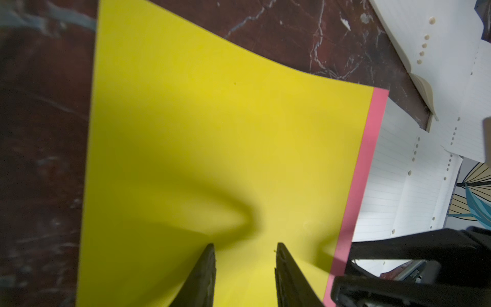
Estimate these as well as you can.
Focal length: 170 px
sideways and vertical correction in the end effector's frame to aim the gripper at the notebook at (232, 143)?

Move 0.3 in to the left and 2.0 in up.

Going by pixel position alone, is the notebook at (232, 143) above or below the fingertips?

The notebook at (232, 143) appears above the fingertips in the image.

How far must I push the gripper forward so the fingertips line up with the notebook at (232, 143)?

About 0.9 in, forward only.

